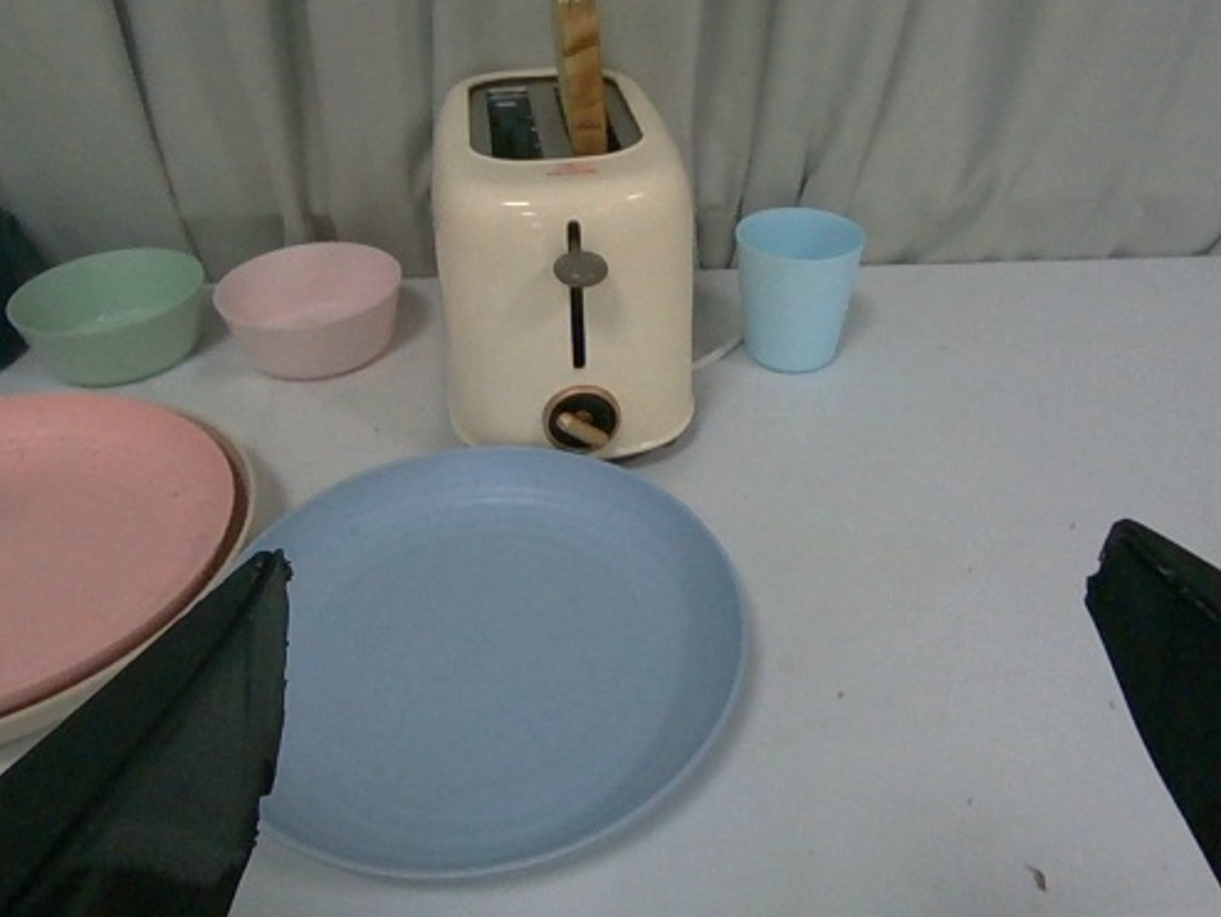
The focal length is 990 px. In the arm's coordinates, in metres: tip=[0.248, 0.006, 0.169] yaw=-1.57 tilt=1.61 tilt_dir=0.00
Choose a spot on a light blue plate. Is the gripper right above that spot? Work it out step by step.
Light blue plate: at (517, 656)
Where the gripper would land: below the image
Error right in the image ≈ -0.039 m
Error up in the image ≈ 0.231 m
Image right, in the arm's axes = (cos(yaw), sin(yaw)) = (cos(-1.57), sin(-1.57)) = (0.001, -1.000)
Image up, in the arm's axes = (-sin(yaw), cos(yaw)) = (1.000, 0.001)
Move = error right · image right + error up · image up = -0.039 · (0.001, -1.000) + 0.231 · (1.000, 0.001) = (0.231, 0.039) m
Goal = tip + move = (0.248, 0.006) + (0.231, 0.039) = (0.479, 0.045) m
Distance to move = √(0.231² + 0.039²) = 0.234 m
Lined up (within 0.02 m)? 0.234 ≥ 0.02, so no
